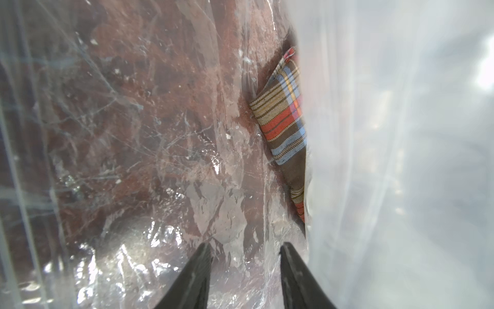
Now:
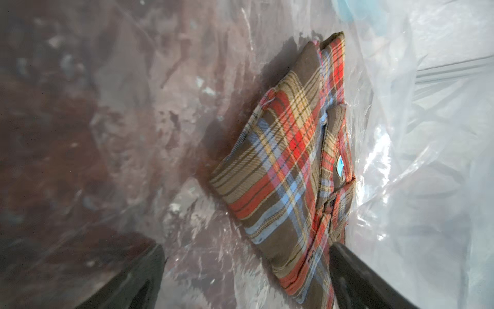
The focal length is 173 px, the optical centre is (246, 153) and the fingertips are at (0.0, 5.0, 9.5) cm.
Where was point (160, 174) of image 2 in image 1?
[220, 112]
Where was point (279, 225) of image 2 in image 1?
[297, 151]
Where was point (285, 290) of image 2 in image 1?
[300, 217]
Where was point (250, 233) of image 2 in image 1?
[275, 154]
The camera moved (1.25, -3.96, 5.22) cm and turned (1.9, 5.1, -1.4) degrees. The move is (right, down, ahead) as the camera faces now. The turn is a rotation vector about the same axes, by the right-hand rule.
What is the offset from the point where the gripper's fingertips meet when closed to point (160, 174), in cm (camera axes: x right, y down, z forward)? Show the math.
Same point in image 1: (220, 112)
Lens distortion: small, but non-square pixels can throw off triangulation
Estimated depth ≈ 9.6 cm
Right of the camera = (x − centre x) × depth / focal length = (160 − 246) × 9.6 / 173 = -4.8 cm
Down from the camera = (y − centre y) × depth / focal length = (174 − 153) × 9.6 / 173 = 1.2 cm
Offset = (right, down, depth) − fingertips = (-4.8, 1.2, 9.6) − (0.0, 5.0, 9.5) = (-4.8, -3.8, 0.1) cm
Between the fingers? no
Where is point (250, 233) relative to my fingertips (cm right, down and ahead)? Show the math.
Same point in image 1: (275, 154)
Lens distortion: small, but non-square pixels can throw off triangulation
Estimated depth ≈ 13.7 cm
Right of the camera ≈ 0.3 cm
Down from the camera ≈ 5.9 cm
Offset = (right, down, depth) − fingertips = (0.3, 5.9, 13.7) − (0.0, 5.0, 9.5) = (0.3, 0.9, 4.2) cm
Between the fingers? no
